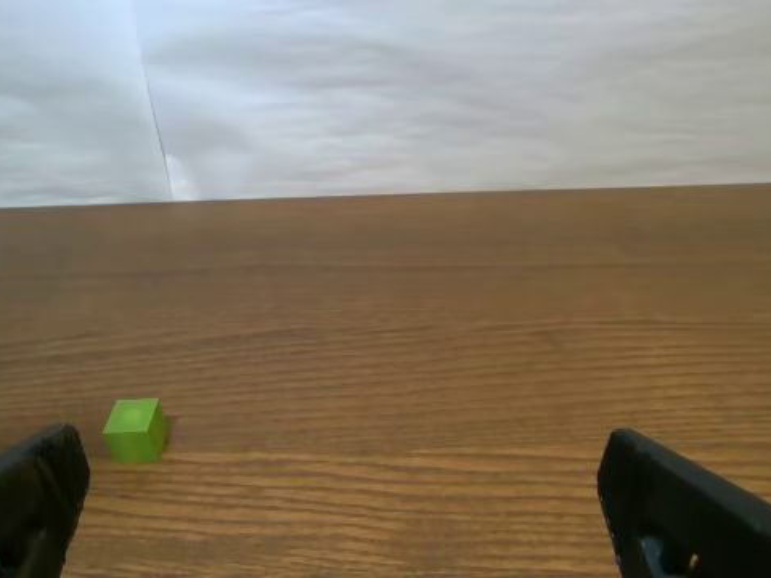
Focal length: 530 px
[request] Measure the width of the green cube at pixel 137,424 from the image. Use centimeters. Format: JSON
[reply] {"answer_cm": 3.7}
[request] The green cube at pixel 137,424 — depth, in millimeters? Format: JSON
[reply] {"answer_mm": 309}
